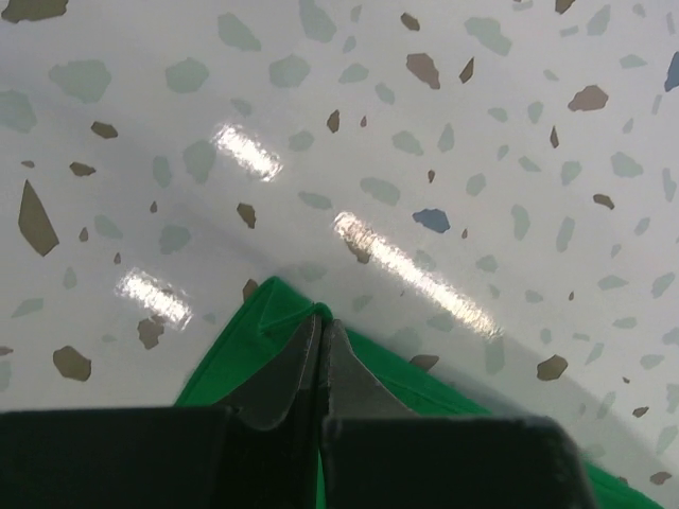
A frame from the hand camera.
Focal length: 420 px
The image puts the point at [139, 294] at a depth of 19 cm.
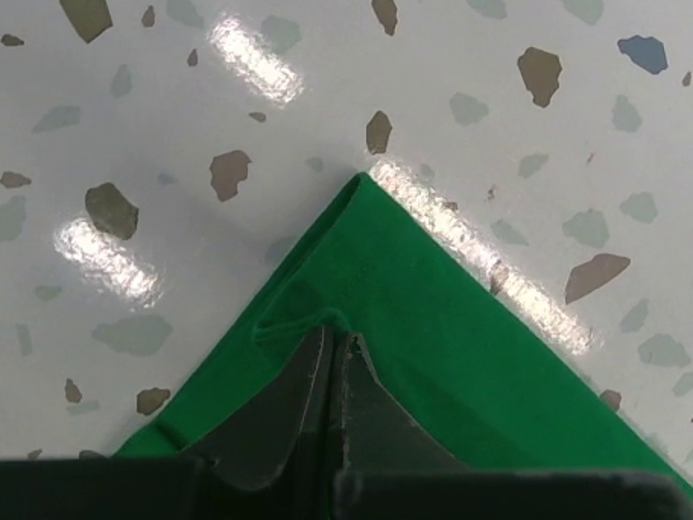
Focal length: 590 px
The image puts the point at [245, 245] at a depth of 20 cm.
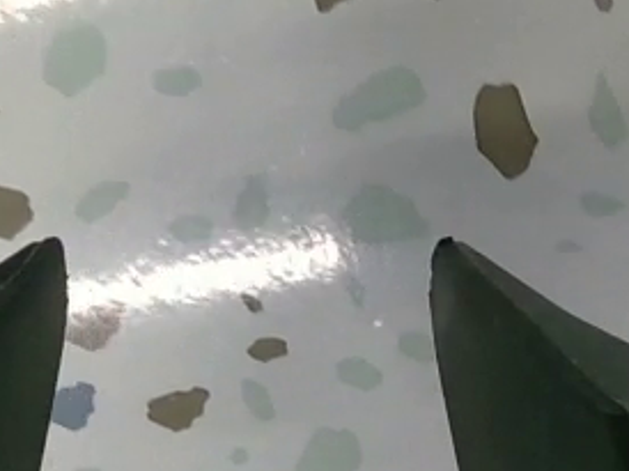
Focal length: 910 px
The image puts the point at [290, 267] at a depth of 21 cm.
